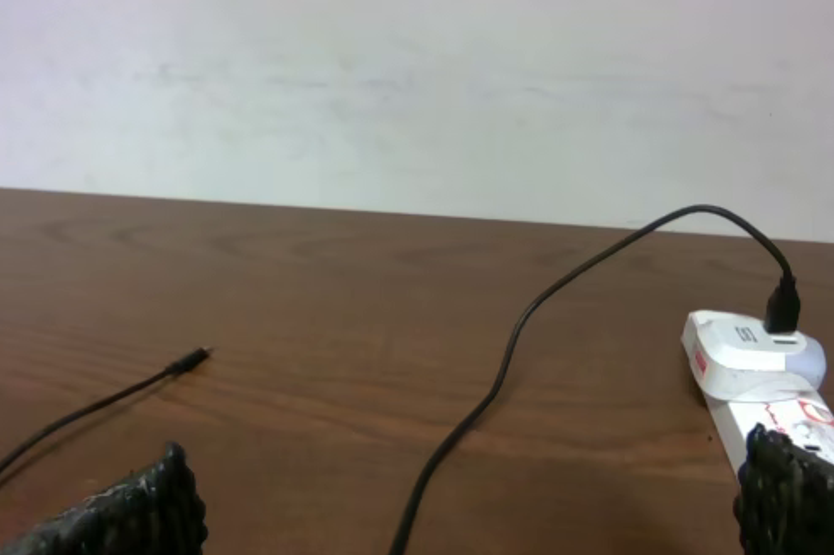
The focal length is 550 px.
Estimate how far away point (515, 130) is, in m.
0.573
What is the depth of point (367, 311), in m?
0.455
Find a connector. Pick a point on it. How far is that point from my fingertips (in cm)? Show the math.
Where the fingertips would meet: at (456, 502), depth ≈ 9.5 cm
Connector: at (784, 304), depth ≈ 31.9 cm
Forward = object depth − fingertip depth = 31.9 − 9.5 = 22.4 cm
Right of the fingertips ≈ 19.2 cm
Down from the fingertips ≈ -3.3 cm
Total distance = √(forward² + right² + down²) = √(22.4² + 19.2² + (-3.3)²) = 29.7 cm
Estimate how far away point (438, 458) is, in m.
0.318
